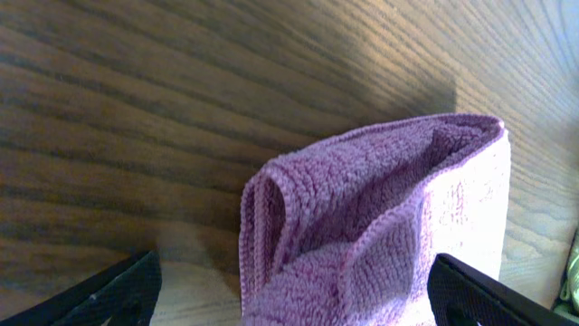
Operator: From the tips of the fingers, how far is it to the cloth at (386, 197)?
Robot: Around 4.8 centimeters.
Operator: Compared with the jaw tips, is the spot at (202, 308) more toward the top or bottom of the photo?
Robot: Bottom.
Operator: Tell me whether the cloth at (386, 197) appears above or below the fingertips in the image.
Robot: Above.
